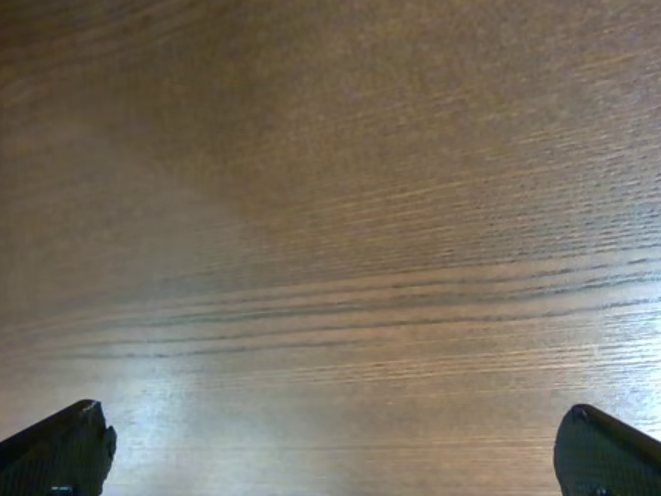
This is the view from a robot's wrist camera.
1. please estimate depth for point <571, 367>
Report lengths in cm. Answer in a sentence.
Looking through the camera, point <571, 367> is about 22.7 cm away.
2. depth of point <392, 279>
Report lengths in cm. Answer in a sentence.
Point <392, 279> lies at roughly 23.8 cm from the camera.
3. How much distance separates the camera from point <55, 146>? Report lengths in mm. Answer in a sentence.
Point <55, 146> appears at a camera distance of 270 mm.
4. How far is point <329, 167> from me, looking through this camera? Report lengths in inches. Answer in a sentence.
In this image, the depth of point <329, 167> is roughly 9.0 in.
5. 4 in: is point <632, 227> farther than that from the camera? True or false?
True
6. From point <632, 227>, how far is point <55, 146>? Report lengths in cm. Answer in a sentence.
The distance separating point <632, 227> and point <55, 146> is roughly 29.3 cm.
